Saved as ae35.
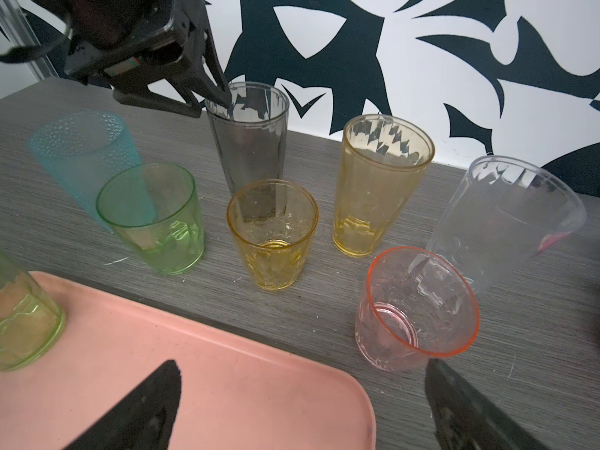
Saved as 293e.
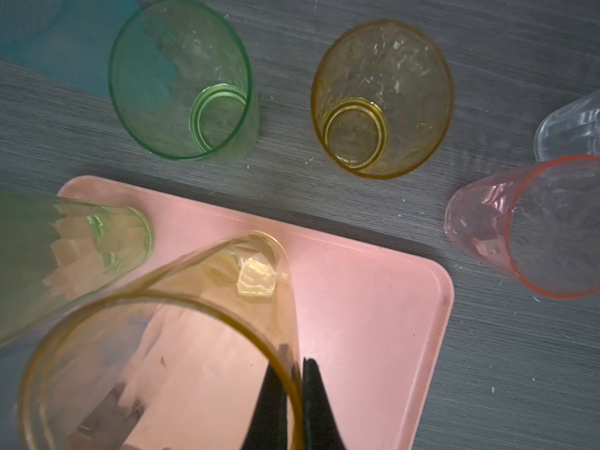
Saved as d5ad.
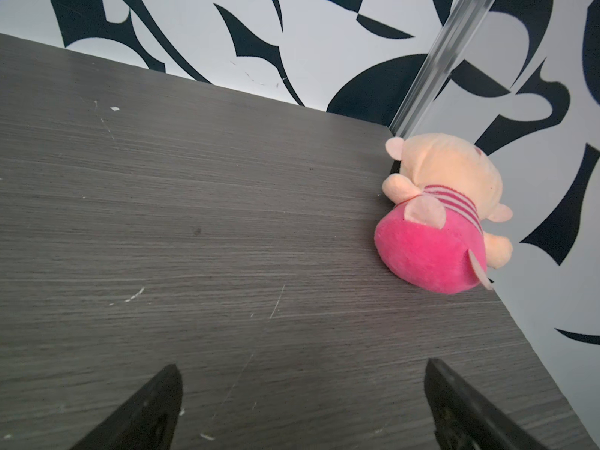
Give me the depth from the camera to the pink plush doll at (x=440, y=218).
roughly 19.0 cm
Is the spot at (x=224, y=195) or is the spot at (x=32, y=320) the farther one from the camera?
the spot at (x=224, y=195)
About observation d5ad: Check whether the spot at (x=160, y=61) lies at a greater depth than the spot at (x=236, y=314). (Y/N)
Y
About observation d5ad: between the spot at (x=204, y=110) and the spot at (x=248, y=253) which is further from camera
the spot at (x=204, y=110)
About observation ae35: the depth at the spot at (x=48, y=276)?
roughly 26.4 cm
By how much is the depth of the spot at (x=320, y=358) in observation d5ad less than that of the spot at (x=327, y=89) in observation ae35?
29.7 cm
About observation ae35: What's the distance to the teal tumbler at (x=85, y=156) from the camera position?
roughly 22.9 cm
